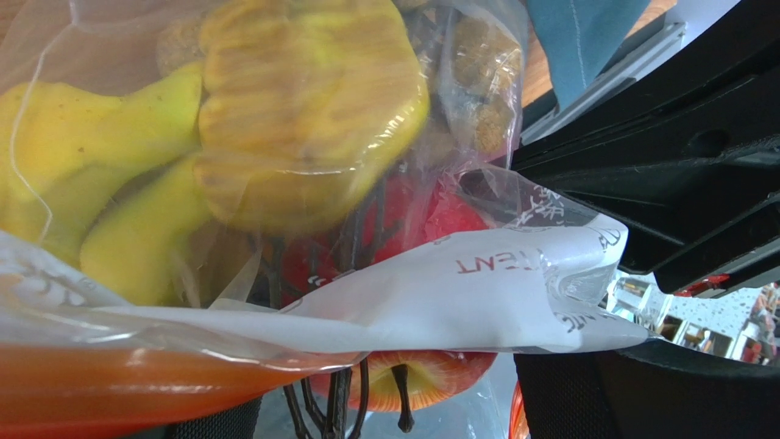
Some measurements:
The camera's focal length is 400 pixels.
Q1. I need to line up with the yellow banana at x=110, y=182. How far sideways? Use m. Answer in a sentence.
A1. Laterally, the yellow banana at x=110, y=182 lies away from the gripper tips by 0.082 metres left.

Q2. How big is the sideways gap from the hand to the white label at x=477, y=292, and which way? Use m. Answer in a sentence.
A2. The left-right offset of the white label at x=477, y=292 with respect to the end effector is 0.017 metres right.

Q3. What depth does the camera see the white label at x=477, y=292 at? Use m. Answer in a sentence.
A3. The white label at x=477, y=292 has a depth from the camera of 0.077 metres.

